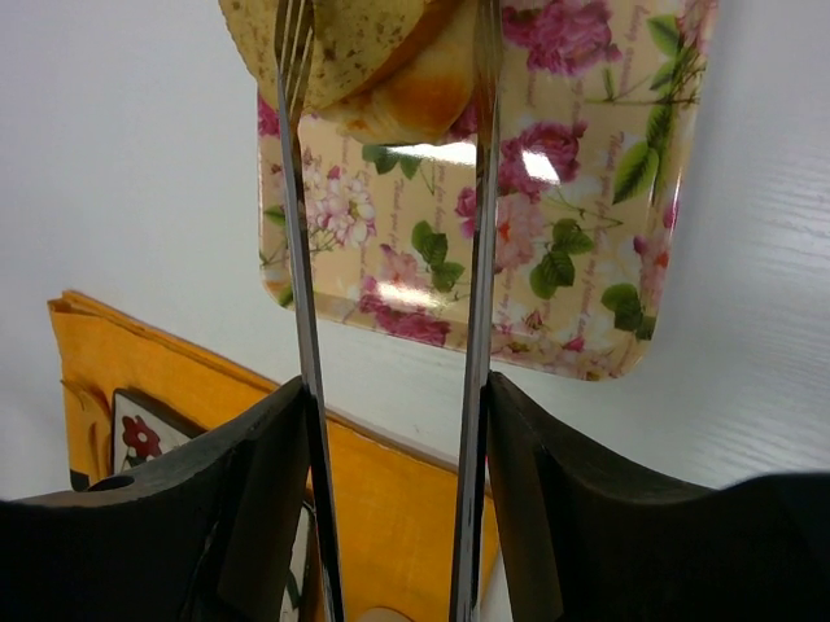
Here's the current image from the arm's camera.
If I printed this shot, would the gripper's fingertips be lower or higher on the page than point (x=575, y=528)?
Higher.
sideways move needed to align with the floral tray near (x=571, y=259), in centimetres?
7.2 centimetres to the right.
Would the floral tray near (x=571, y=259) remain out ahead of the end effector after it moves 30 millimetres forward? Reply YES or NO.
YES.
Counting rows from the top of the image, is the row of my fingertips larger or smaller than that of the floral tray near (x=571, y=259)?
Larger.
